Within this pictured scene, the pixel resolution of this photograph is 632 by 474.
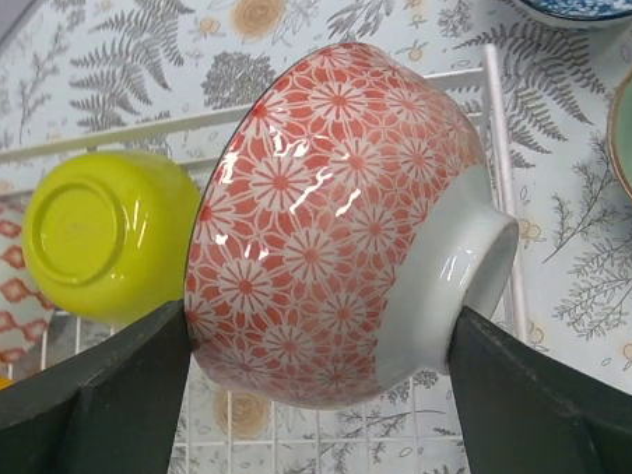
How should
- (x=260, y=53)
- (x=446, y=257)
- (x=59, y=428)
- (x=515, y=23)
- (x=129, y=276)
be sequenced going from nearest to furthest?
(x=59, y=428), (x=446, y=257), (x=129, y=276), (x=515, y=23), (x=260, y=53)

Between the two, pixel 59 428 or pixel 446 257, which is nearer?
pixel 59 428

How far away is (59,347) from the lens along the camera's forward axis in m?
0.40

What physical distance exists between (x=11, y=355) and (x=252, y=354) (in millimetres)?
285

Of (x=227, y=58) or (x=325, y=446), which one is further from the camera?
(x=227, y=58)

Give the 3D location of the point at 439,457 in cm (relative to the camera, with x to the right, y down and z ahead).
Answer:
(7.4, 13.1, 32.1)

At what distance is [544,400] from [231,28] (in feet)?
1.30

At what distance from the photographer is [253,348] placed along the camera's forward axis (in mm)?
134

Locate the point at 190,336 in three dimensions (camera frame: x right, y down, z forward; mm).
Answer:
(-33, 26, 143)

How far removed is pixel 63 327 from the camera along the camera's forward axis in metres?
0.41

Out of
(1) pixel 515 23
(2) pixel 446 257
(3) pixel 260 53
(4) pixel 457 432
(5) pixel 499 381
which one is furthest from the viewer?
(3) pixel 260 53

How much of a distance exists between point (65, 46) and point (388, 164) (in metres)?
0.43

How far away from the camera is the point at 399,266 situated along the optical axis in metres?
0.13

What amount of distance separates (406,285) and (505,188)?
0.09 meters

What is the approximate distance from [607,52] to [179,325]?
13.03 inches

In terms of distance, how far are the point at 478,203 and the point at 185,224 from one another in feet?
0.68

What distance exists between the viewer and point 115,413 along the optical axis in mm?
95

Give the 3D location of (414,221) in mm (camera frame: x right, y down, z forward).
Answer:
(23, -4, 127)

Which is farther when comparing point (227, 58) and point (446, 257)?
point (227, 58)

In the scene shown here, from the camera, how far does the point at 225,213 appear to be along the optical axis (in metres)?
0.13

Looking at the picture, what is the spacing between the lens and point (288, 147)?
126mm

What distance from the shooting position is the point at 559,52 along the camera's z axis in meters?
0.35

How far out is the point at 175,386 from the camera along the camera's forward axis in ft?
0.44
